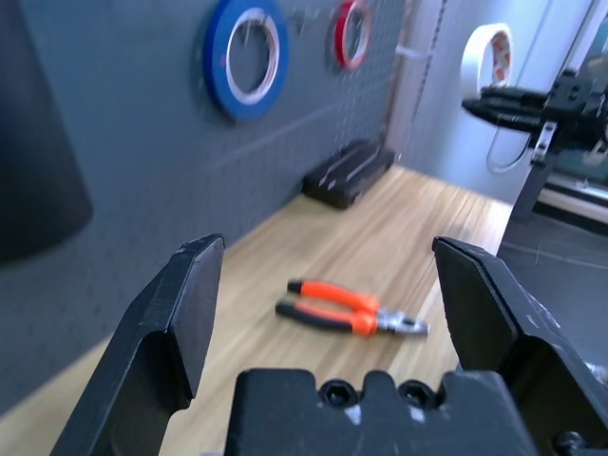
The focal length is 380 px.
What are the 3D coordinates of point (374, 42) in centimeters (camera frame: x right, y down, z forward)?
(11.8, -30.6, 61.7)

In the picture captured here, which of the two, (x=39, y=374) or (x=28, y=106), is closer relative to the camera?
(x=28, y=106)

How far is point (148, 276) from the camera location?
37.1cm

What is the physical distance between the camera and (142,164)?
1.040ft

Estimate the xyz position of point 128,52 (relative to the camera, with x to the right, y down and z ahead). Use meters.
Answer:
(-0.126, -0.127, 0.271)

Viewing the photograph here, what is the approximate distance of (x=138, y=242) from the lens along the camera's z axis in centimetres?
34.4

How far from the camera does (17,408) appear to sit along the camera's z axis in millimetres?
299

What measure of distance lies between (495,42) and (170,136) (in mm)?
349

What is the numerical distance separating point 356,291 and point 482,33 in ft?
0.951

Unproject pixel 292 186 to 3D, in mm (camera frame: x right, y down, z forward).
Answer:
(-16, -61, 557)

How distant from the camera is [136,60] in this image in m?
0.278

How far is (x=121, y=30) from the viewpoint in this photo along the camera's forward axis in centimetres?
26.0

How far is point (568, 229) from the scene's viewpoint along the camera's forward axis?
1661 millimetres

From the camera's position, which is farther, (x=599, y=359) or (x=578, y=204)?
(x=578, y=204)

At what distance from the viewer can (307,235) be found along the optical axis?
507 mm

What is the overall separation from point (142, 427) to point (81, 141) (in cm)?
24.8

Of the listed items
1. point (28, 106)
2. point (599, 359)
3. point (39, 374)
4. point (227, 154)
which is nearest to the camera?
point (28, 106)

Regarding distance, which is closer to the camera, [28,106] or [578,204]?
[28,106]

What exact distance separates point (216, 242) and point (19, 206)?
0.087m

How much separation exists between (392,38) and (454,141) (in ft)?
1.220

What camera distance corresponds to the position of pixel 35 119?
0.150 m

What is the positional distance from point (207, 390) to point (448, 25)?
943mm

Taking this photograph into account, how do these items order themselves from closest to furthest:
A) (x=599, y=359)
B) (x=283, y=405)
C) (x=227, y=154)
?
1. (x=283, y=405)
2. (x=227, y=154)
3. (x=599, y=359)
